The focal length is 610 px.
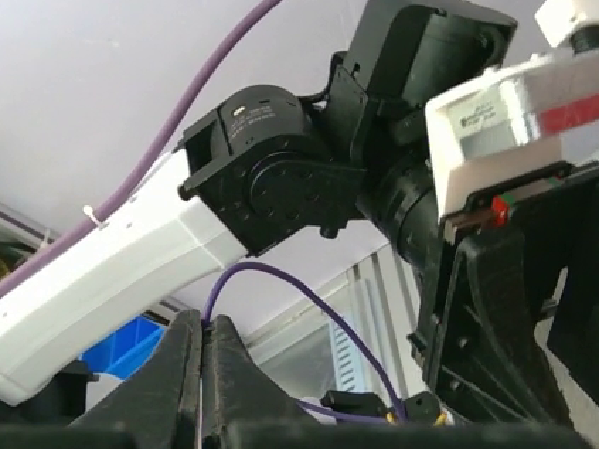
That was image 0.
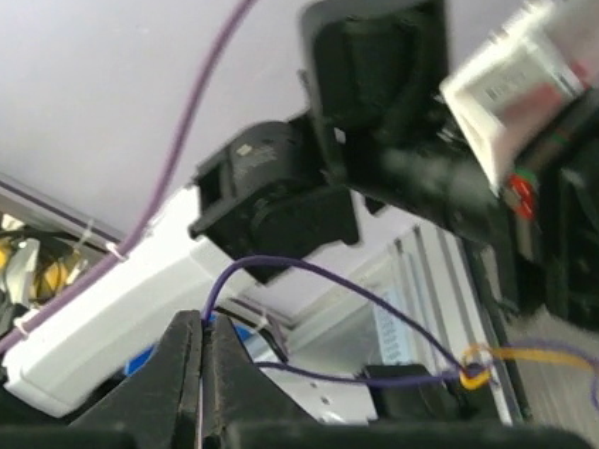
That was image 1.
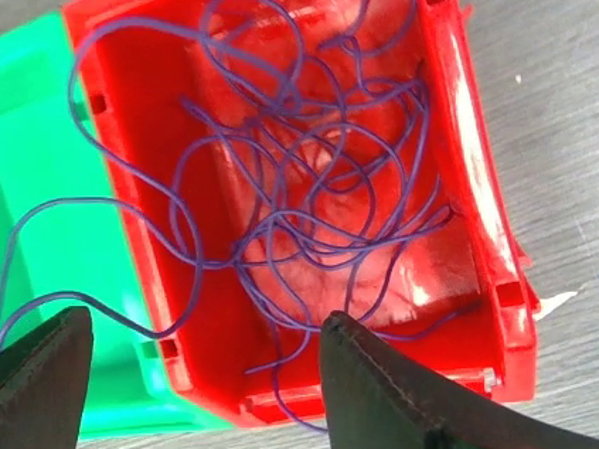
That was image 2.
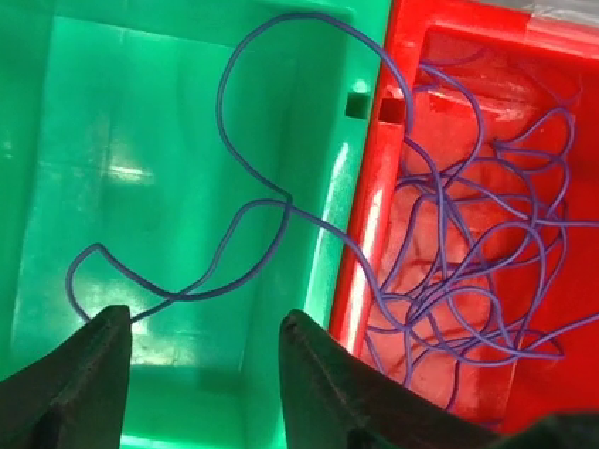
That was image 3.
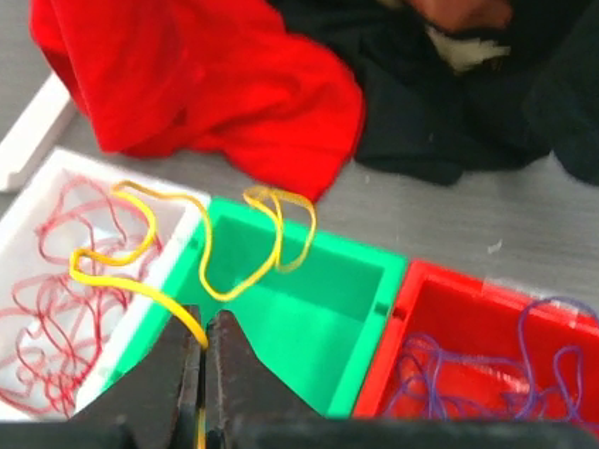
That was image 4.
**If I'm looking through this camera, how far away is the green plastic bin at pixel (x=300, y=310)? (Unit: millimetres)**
410 millimeters

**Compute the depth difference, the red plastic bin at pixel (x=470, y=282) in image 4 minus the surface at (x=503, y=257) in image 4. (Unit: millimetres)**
-99 millimeters

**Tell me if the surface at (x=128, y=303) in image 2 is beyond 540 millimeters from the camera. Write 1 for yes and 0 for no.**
0

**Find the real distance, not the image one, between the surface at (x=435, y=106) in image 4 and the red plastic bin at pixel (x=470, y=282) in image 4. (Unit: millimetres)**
184 millimeters

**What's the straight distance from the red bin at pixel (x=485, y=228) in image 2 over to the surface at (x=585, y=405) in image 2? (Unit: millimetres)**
126 millimeters

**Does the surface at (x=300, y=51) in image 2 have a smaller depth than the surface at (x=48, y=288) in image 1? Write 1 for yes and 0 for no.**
1

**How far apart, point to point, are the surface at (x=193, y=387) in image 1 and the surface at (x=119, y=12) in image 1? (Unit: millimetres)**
552 millimeters

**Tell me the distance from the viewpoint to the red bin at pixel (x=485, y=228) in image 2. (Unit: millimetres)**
185 millimeters

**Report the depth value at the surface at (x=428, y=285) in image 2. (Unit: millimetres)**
266 millimeters

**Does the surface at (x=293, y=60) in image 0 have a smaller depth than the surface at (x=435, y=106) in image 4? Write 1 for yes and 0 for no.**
0

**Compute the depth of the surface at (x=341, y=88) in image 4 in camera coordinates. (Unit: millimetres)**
480 millimeters

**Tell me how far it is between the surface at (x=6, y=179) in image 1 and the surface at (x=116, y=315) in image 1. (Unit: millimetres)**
437 millimeters

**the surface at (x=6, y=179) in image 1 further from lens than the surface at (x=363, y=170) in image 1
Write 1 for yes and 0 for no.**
1

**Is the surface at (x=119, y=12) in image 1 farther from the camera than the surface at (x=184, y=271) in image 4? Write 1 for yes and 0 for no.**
1

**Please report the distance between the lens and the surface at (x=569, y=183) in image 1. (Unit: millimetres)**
247 millimeters

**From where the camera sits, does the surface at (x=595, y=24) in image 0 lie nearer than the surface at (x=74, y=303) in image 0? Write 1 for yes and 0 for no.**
1

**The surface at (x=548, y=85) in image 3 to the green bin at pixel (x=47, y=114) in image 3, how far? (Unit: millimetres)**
190 millimeters

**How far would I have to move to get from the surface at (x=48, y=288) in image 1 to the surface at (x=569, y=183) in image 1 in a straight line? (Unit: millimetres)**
592 millimeters

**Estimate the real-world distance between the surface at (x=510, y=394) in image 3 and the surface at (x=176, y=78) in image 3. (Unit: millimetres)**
199 millimeters

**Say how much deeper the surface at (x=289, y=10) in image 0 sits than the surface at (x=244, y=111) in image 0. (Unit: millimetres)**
246 millimeters

